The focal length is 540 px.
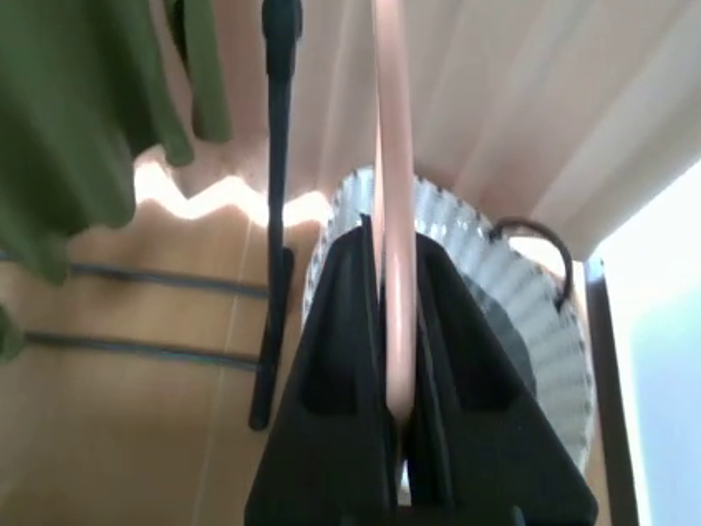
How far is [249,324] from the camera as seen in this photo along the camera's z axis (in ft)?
3.45

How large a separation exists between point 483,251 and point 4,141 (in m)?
0.61

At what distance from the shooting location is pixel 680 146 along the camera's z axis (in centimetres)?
93.8

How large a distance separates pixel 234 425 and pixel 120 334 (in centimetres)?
27.7

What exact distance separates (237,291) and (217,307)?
0.05 m

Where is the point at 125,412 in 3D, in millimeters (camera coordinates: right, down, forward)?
(-402, 267, 960)

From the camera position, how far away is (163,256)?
1085 millimetres

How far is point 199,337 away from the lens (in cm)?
103.1

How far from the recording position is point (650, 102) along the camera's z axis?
0.89 meters

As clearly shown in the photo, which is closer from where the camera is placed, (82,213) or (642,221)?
(82,213)

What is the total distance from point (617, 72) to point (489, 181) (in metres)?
0.35

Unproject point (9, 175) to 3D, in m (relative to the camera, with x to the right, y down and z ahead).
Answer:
(-0.354, -0.091, 0.556)

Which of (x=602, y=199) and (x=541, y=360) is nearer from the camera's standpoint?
(x=541, y=360)

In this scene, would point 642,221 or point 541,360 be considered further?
point 642,221

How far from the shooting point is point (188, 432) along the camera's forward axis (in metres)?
0.96

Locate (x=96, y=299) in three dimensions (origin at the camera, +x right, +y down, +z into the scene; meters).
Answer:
(-0.488, 0.071, 1.037)

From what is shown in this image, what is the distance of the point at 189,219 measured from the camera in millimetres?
1119

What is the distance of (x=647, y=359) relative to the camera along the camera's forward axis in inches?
40.50

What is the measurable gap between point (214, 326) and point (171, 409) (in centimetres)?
17.0

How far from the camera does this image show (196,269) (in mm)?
1082

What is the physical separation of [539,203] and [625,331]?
31.5cm
